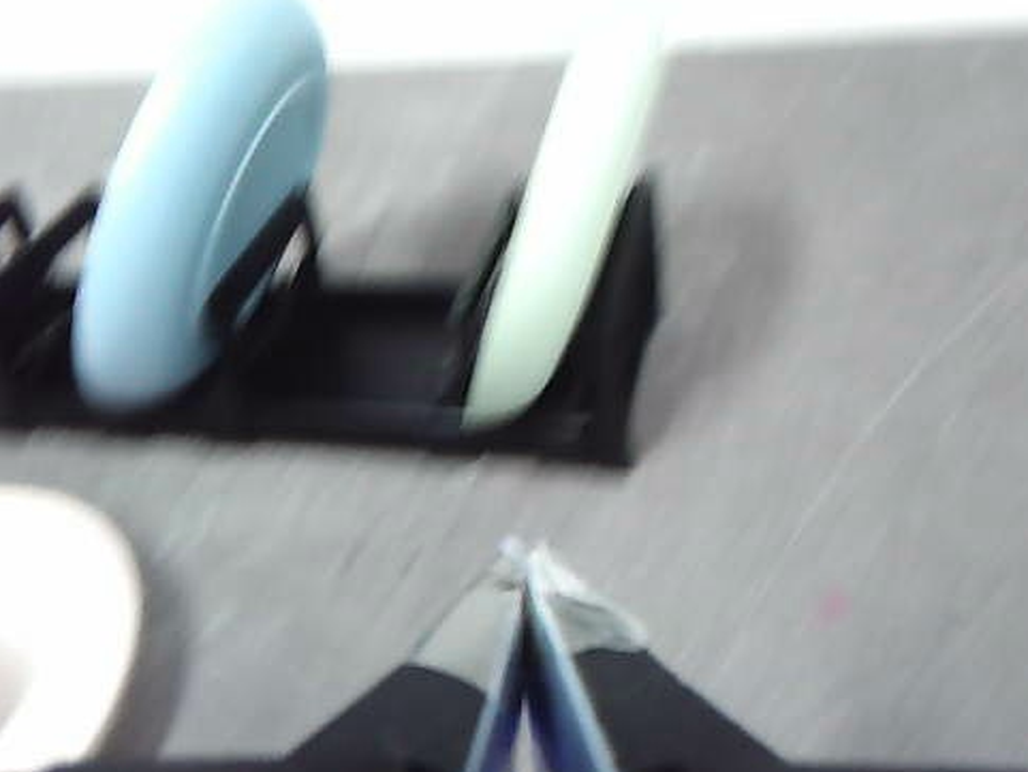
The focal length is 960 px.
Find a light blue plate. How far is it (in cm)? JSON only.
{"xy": [223, 140], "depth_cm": 35.3}
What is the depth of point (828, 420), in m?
0.414
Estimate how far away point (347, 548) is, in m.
0.391
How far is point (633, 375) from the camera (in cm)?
42.1
